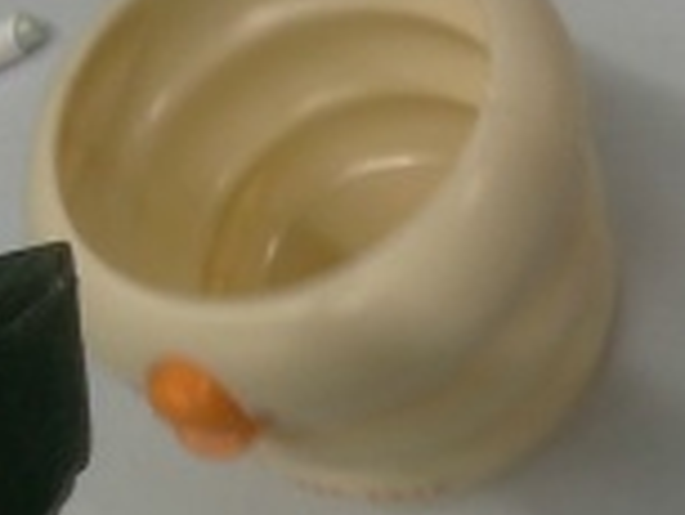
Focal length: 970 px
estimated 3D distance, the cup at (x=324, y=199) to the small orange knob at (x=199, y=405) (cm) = 9.7
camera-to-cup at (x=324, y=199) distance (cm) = 24.0
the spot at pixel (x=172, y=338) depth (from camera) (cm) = 15.2
